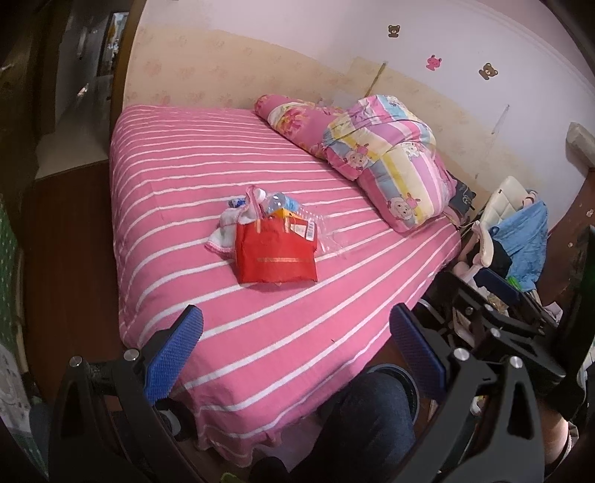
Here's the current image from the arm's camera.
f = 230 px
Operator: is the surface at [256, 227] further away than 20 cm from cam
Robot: Yes
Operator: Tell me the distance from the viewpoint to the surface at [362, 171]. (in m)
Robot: ~0.91 m
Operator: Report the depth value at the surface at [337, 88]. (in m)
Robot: ~2.06 m
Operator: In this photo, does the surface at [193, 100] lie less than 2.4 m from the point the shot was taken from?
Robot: Yes
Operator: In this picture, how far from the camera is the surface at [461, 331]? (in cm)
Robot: ~78 cm
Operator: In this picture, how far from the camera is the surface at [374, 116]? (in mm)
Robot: ~806 mm
